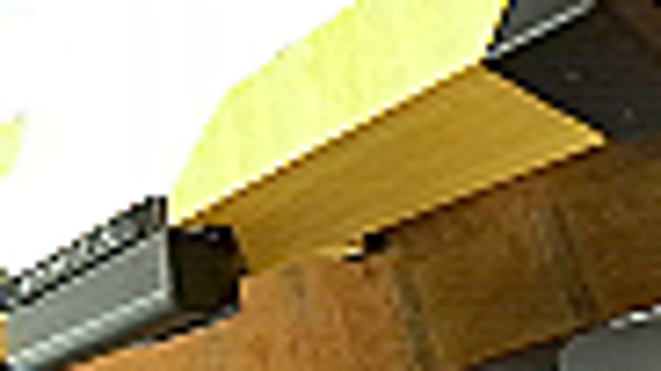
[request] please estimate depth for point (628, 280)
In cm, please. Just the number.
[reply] 95.4
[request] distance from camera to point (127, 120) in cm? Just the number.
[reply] 47.3
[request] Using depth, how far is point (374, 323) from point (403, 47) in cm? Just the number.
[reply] 107.0
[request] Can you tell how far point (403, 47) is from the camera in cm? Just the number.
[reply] 28.2
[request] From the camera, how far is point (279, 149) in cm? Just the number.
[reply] 33.8
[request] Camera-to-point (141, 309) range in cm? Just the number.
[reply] 41.8
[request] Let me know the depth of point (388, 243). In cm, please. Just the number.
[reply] 129.8
